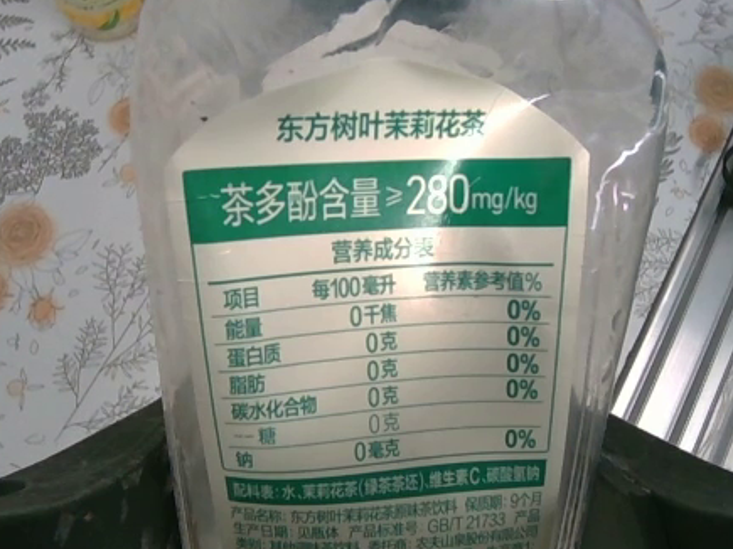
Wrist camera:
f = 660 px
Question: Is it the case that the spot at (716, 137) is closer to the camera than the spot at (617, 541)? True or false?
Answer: False.

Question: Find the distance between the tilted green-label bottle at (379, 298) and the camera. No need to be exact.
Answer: Approximately 7 centimeters.

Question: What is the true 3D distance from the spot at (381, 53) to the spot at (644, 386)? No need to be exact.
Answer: Approximately 42 centimeters.

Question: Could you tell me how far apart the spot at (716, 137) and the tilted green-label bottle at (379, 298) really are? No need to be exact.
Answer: Approximately 50 centimeters.

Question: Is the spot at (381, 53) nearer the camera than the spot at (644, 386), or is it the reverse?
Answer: The spot at (381, 53).

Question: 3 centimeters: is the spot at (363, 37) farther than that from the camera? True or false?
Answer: True.

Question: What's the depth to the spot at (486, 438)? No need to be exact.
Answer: Approximately 8 centimeters.

